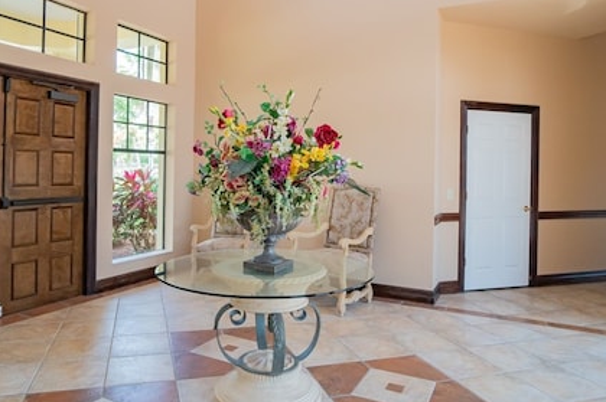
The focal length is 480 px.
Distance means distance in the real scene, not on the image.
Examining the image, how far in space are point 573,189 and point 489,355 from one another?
319 cm

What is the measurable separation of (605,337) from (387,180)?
7.23 feet

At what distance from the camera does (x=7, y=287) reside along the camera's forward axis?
3.98 m

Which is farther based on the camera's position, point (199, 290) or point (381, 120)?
point (381, 120)

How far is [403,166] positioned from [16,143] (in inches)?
142

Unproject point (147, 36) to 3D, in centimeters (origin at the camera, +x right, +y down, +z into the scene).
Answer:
(-180, -190, 528)

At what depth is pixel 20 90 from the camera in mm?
3895

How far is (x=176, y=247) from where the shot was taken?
226 inches

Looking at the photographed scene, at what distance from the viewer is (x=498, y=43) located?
5265mm

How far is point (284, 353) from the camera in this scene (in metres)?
2.64

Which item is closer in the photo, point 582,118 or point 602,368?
point 602,368

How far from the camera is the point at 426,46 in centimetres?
468

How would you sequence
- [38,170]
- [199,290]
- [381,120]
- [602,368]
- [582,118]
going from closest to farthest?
[199,290], [602,368], [38,170], [381,120], [582,118]

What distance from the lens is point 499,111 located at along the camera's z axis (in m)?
5.38

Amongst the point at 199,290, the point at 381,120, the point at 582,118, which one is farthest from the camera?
the point at 582,118

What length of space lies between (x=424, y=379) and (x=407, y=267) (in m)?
1.88

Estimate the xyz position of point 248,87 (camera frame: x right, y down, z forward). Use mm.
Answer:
(-651, -1365, 5565)

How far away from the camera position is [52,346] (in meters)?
3.40

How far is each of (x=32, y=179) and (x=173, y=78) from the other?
214 centimetres

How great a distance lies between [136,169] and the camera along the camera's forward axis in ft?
17.3

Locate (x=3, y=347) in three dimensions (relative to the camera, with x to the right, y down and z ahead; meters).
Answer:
(-2.13, 1.04, 3.33)

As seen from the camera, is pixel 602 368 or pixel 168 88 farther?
pixel 168 88

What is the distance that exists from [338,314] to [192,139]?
2.85 meters
